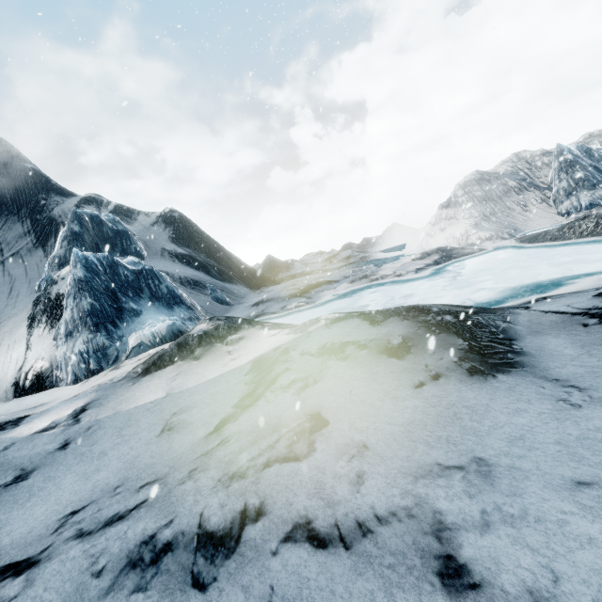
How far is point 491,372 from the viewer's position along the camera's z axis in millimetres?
4043

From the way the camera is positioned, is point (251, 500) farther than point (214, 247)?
No

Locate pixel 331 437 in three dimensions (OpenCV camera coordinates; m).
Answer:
(0.36, 1.59, 3.51)

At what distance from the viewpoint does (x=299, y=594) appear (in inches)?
83.0

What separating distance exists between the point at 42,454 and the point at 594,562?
7620 mm

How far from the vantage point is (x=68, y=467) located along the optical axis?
506 cm

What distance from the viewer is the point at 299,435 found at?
12.0 feet

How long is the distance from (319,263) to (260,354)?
127 ft

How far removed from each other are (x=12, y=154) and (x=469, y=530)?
47.9 meters

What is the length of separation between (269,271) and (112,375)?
35.7m

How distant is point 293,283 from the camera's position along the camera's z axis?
2584cm

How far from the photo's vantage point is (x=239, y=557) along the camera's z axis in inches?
97.0

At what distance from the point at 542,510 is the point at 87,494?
5.19 meters

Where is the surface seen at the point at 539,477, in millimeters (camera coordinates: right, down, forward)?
(1895, 1402, 2393)

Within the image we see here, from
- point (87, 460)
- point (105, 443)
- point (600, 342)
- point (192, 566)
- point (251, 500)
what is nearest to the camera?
point (192, 566)

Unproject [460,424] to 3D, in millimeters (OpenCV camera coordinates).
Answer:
(1727, 1340, 3260)

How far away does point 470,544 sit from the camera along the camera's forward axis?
81.0 inches

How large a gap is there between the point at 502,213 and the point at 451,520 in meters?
24.9

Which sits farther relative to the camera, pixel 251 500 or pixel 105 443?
pixel 105 443

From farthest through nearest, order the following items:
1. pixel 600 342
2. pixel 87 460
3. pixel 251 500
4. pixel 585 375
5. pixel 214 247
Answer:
pixel 214 247 → pixel 87 460 → pixel 600 342 → pixel 585 375 → pixel 251 500

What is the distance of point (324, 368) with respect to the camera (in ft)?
17.2

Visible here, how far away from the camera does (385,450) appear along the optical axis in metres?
3.13
